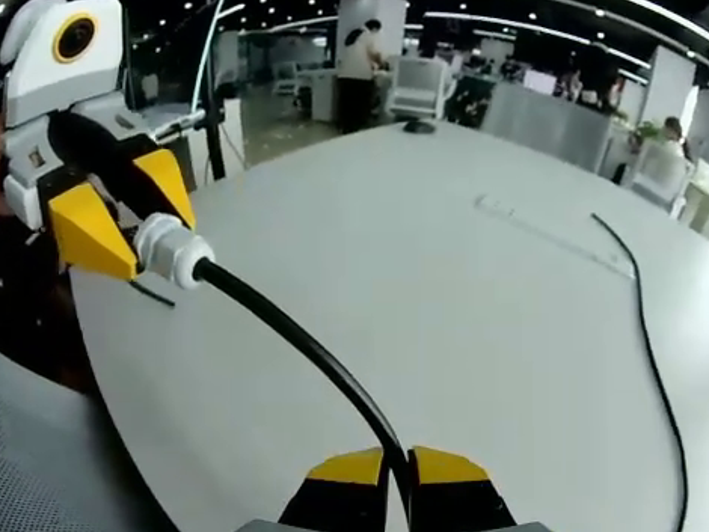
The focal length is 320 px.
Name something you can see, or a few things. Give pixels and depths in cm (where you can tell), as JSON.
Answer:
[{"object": "cable", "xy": [290, 335]}, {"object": "gland", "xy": [174, 253], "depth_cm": 9.5}]

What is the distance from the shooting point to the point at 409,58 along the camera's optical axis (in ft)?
7.550

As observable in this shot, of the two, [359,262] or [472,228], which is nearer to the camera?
[359,262]

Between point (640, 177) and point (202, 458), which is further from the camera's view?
point (640, 177)

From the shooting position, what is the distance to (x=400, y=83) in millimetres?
2466

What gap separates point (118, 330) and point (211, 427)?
18.3cm

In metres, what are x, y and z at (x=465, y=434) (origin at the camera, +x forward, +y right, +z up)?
(0.205, 0.081, -0.126)

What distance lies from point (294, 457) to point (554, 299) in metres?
0.324

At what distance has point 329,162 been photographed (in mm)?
661

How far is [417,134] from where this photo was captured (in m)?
0.882

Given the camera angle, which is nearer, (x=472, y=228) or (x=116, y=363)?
(x=116, y=363)

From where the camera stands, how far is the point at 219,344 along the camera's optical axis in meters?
0.278

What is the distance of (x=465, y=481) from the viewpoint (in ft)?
0.225

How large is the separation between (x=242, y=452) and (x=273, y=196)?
41.9cm

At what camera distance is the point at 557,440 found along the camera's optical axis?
188 millimetres

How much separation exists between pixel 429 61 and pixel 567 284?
103.51 inches

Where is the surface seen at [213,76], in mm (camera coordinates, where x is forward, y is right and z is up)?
(580, -328, 434)

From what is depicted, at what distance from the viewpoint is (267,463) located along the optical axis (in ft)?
0.623
